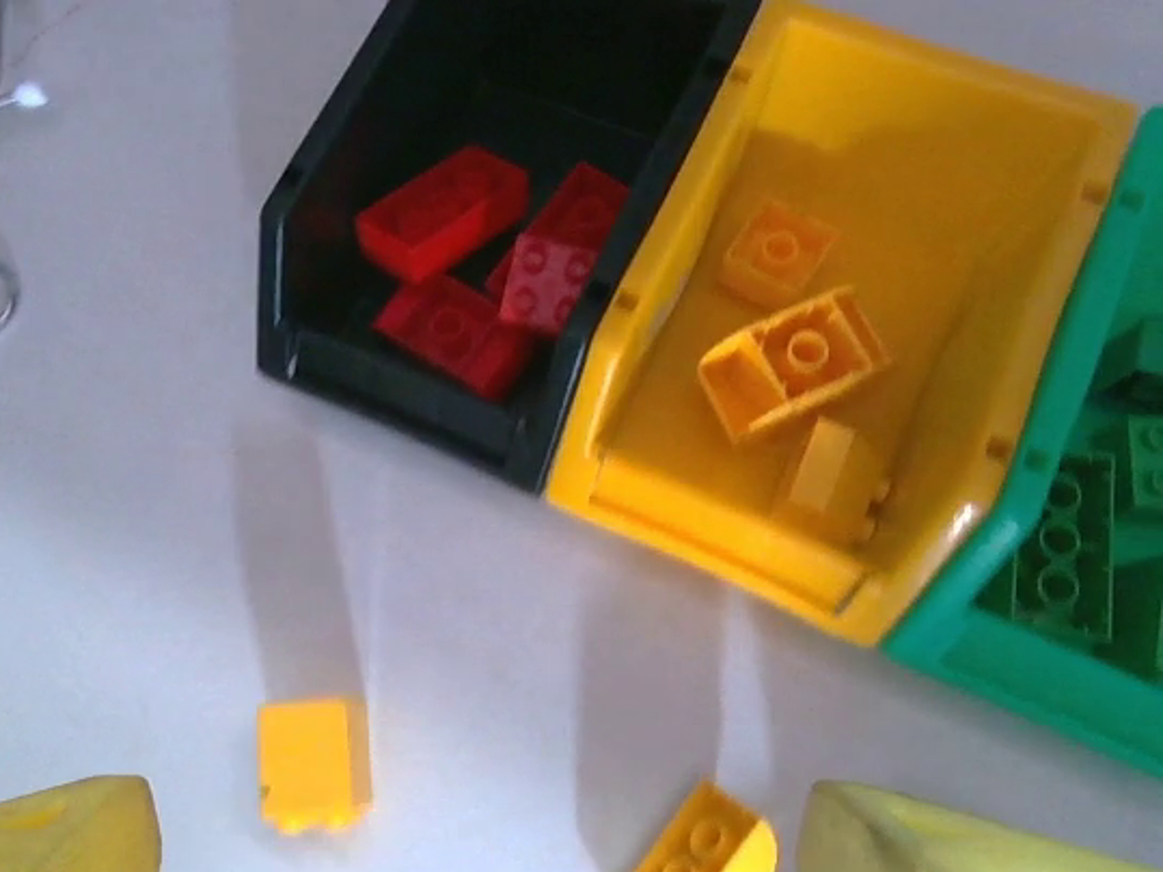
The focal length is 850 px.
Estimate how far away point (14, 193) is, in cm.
39.4
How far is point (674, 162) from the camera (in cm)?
26.9
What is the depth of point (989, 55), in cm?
35.4
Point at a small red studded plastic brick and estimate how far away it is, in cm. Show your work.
Position in the image: (460, 203)
Opposite edges: (374, 260), (519, 166)
Apparent size = sqrt((519 - 374)^2 + (260 - 166)^2) = 173 px
Actual size ≈ 7.0 cm
Depth = focal length * actual size / apparent size = 850 * 7.0 / 173 = 34.4 cm
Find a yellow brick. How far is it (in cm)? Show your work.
Position in the image: (311, 743)
Opposite edges: (309, 699), (317, 824)
Apparent size = sqrt((317 - 309)^2 + (824 - 699)^2) = 125 px
Actual size ≈ 4.2 cm
Depth = focal length * actual size / apparent size = 850 * 4.2 / 125 = 28.6 cm
